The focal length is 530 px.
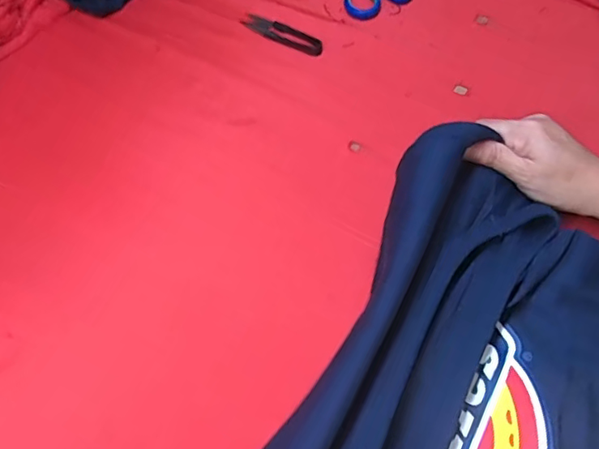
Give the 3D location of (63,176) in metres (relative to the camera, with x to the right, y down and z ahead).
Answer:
(-0.220, -0.045, 0.500)

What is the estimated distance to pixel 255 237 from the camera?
44.5 cm

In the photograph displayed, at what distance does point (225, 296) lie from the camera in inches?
16.74

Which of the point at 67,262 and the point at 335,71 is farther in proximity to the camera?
the point at 335,71

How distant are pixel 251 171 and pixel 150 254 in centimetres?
11.4

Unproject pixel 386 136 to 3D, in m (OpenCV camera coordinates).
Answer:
(0.079, -0.080, 0.481)

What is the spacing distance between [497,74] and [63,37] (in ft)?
1.509

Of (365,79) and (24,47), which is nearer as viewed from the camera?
(365,79)

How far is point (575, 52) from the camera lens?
1.702ft

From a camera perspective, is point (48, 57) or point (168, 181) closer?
point (168, 181)

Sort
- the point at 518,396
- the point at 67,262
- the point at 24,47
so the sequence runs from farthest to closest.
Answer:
the point at 24,47 → the point at 67,262 → the point at 518,396

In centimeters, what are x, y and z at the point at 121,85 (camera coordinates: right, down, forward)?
(-18.3, -14.3, 54.4)

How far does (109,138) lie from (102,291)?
0.523 feet

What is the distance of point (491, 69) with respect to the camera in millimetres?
514

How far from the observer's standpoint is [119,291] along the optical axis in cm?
44.1

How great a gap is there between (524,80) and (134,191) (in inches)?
15.19

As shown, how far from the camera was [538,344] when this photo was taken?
15.18 inches

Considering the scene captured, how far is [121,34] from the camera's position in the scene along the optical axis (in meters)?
0.578

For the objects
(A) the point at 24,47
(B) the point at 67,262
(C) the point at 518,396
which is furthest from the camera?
(A) the point at 24,47

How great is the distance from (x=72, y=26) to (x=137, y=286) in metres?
0.329

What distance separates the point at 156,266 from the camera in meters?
0.447

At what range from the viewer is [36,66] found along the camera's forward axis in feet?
1.849
